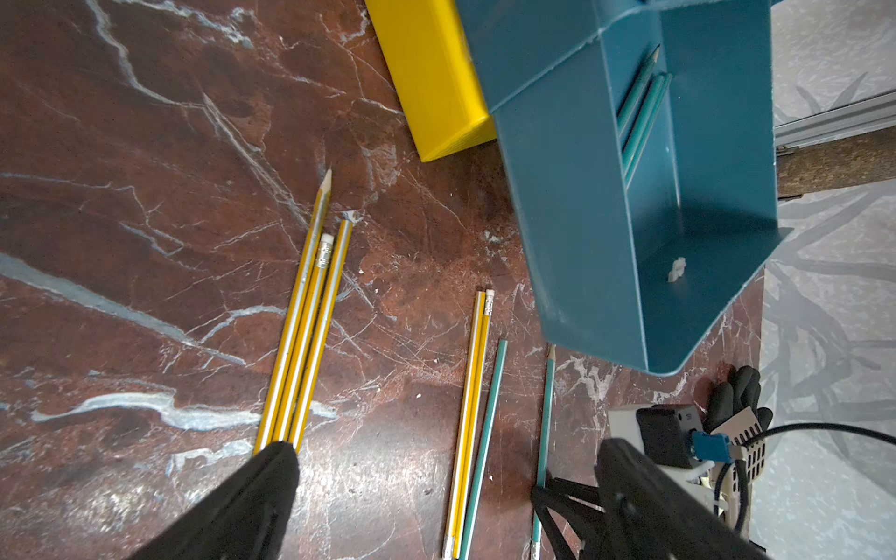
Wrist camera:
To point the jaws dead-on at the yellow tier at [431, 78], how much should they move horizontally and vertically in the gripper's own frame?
left 0.8 cm; up 10.2 cm
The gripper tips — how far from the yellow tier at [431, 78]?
approx. 17.2 cm
